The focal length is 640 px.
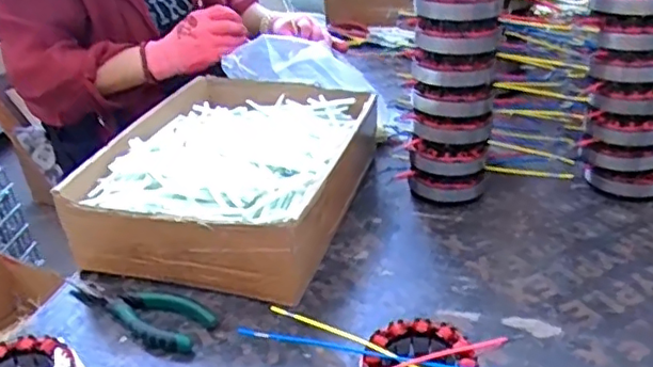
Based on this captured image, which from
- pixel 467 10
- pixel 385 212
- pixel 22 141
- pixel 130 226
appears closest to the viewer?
pixel 130 226

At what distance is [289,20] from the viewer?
42.31 inches

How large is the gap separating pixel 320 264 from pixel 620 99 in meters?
0.354

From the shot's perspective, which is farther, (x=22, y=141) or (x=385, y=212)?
(x=22, y=141)

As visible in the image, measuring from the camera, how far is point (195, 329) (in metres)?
0.550

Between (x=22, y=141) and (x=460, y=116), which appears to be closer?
(x=460, y=116)

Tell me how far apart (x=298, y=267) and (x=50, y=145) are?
2.367 feet

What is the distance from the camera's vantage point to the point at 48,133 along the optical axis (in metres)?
1.114

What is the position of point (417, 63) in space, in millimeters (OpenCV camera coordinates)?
(95, -126, 666)

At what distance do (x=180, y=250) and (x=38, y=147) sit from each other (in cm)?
64.8

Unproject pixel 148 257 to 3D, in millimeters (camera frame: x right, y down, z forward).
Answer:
(-160, 67, 575)

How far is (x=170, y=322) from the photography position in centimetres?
56.5

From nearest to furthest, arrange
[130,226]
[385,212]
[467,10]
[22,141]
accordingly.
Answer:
[130,226], [467,10], [385,212], [22,141]

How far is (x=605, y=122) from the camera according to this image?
0.672 m

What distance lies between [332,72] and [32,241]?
0.921 m

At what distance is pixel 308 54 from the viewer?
0.750 meters

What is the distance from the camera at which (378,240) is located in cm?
65.1

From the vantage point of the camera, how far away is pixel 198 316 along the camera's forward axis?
553 mm

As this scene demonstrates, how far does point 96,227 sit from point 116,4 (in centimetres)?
54.0

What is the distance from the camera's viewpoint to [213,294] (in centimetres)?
59.3

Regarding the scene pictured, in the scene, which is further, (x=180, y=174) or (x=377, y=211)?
(x=377, y=211)

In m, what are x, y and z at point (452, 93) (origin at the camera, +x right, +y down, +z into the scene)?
(0.128, -0.092, 0.647)

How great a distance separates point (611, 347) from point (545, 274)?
0.097 meters
